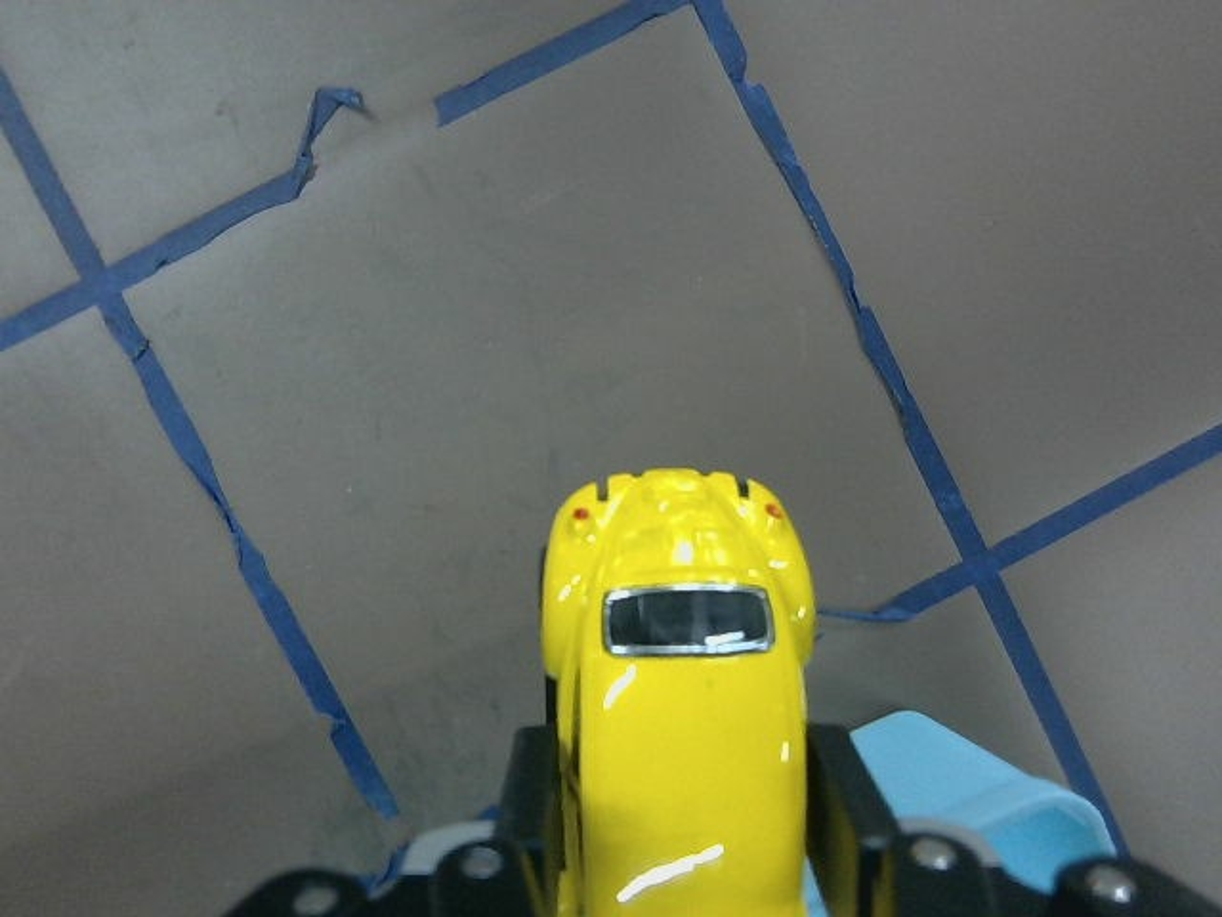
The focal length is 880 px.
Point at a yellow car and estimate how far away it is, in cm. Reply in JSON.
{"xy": [676, 574], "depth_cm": 14.9}
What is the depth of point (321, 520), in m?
0.321
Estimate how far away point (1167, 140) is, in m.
0.323
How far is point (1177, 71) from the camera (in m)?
0.322
